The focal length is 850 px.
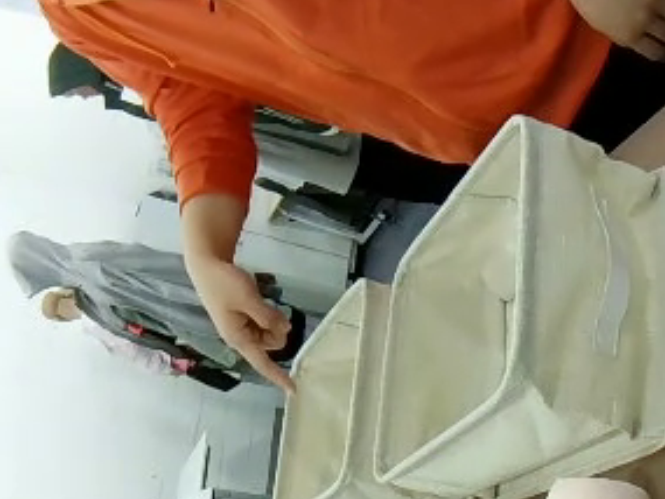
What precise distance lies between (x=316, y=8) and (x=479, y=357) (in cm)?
35.2

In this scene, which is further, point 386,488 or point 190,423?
point 190,423

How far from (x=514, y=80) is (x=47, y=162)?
4.913m

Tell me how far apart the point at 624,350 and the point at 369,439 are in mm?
297

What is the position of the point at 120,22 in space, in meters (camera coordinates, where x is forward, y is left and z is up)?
(0.784, 0.208, 0.219)

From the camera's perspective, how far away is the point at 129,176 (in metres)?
5.346

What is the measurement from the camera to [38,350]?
5.041m

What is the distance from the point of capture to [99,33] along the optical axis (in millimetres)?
808

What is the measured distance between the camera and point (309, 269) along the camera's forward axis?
468.5cm

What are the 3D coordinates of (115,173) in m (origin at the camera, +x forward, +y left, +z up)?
(5.330, 1.393, 0.501)

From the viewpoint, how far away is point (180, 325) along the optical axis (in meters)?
3.163

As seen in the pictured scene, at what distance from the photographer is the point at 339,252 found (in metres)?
4.771

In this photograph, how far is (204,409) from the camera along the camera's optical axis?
5.020m

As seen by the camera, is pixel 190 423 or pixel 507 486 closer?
pixel 507 486

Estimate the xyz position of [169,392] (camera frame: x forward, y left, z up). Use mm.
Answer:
(5251, 1044, -873)

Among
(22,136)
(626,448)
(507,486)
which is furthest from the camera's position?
(22,136)

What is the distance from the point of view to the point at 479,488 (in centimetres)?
64.7

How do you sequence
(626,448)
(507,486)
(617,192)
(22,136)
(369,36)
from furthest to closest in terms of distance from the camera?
(22,136) → (369,36) → (507,486) → (617,192) → (626,448)

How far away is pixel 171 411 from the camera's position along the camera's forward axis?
5234 mm

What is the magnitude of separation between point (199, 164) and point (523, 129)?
0.394 metres

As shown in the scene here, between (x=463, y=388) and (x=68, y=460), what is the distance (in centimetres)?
465.2

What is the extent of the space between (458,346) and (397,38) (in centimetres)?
28.9

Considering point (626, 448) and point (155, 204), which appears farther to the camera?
point (155, 204)
